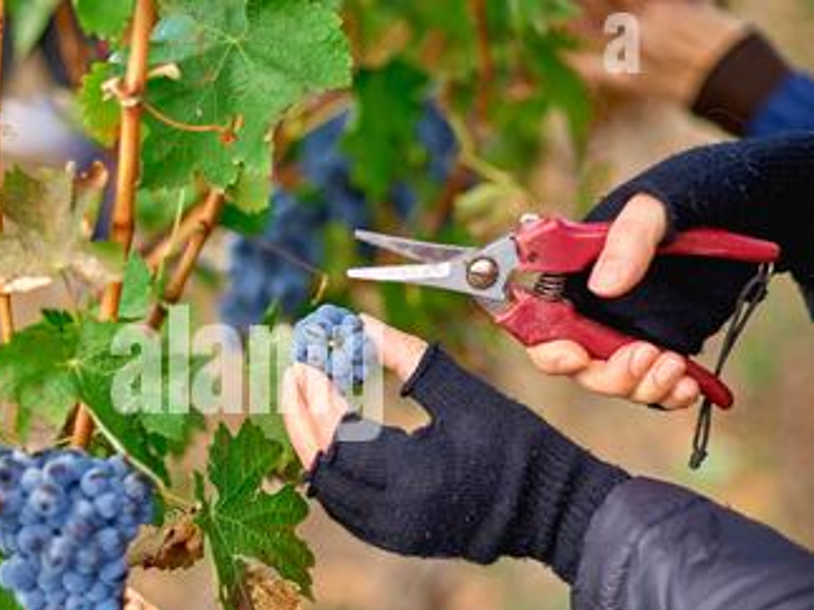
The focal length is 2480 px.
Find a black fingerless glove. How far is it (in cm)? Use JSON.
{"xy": [464, 477], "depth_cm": 111.7}
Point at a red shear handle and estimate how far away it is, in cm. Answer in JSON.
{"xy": [590, 243], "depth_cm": 117.0}
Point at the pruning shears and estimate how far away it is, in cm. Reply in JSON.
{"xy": [550, 265], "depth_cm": 117.1}
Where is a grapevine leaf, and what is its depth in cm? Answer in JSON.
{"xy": [253, 540], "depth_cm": 116.3}
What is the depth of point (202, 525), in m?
1.156
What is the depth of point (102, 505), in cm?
107.8
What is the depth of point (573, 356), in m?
1.195
